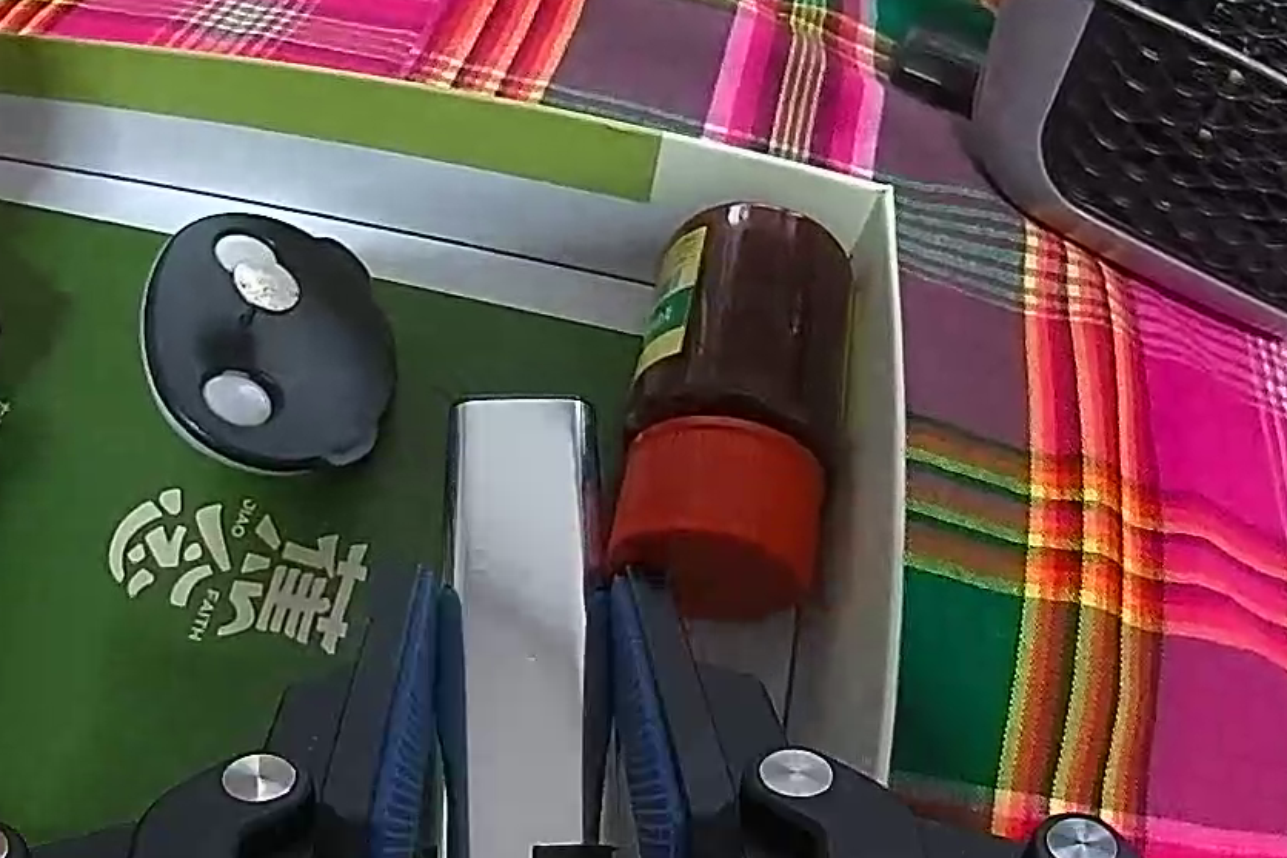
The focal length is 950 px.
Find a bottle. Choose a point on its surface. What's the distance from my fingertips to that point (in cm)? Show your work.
Where the fingertips would meet: at (520, 619), depth ≈ 12.9 cm
Bottle: at (744, 339), depth ≈ 12.6 cm
Forward = object depth - fingertip depth = 12.6 - 12.9 = -0.3 cm
Right of the fingertips ≈ 3.0 cm
Down from the fingertips ≈ -3.9 cm
Straight-line distance = √(forward² + right² + down²) = √((-0.3)² + 3.0² + (-3.9)²) = 4.9 cm
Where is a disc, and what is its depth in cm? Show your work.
Position in the image: (267, 362)
Opposite edges: (143, 304), (396, 389)
Apparent size = √((396 - 143)² + (389 - 304)²) = 267 px
True size ≈ 4.0 cm
Depth = focal length · true size / apparent size = 950 · 4.0 / 267 = 14.2 cm
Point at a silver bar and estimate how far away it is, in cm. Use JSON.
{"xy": [521, 620], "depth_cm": 12.2}
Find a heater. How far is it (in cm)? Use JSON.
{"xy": [1275, 0], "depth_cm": 12.0}
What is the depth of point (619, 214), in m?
0.157
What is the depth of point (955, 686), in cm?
12.7
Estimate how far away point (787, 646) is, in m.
0.129
